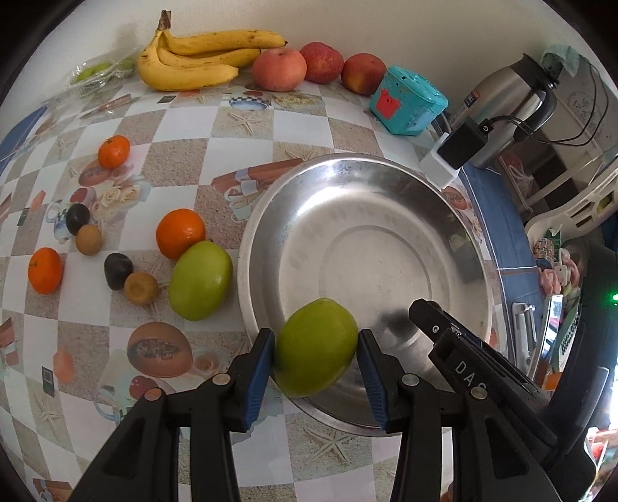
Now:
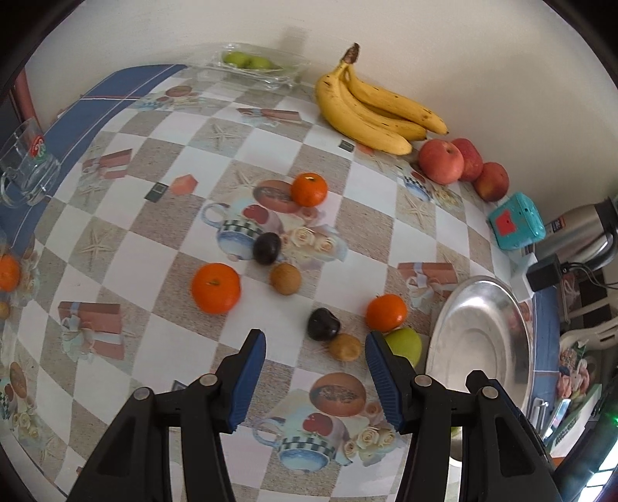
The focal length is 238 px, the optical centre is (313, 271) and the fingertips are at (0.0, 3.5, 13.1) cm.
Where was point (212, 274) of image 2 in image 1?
[34, 258]
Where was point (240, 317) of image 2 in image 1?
[68, 291]
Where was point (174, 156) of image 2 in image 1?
[33, 181]
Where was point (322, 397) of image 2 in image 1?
[140, 356]
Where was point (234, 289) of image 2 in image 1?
[49, 264]
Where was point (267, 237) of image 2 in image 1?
[71, 209]
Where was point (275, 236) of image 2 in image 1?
[78, 206]
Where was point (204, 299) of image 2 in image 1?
[33, 281]
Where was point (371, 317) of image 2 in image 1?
[159, 244]
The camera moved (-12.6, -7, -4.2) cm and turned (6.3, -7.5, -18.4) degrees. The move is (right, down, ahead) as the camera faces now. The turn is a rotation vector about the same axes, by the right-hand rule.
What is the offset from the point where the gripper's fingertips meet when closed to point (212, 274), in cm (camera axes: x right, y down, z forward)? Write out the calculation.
Match in image 1: (34, 258)
Lens distortion: too large to triangulate
Estimated depth: about 16.0 cm
Right of the camera: about -7.3 cm
Down from the camera: about 0.2 cm
From the fingertips = (right, down, depth) - fingertips = (-7.3, 0.2, 16.0) - (0.0, 3.5, 13.1) = (-7.3, -3.3, 2.9) cm
If I closed now, would that point be between the fingertips? no
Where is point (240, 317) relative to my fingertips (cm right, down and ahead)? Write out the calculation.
Match in image 1: (68, 291)
Lens distortion: too large to triangulate
Estimated depth: about 18.5 cm
Right of the camera: about -5.9 cm
Down from the camera: about 3.8 cm
From the fingertips = (right, down, depth) - fingertips = (-5.9, 3.8, 18.5) - (0.0, 3.5, 13.1) = (-5.9, 0.3, 5.4) cm
If I closed now, would that point be between the fingertips? no
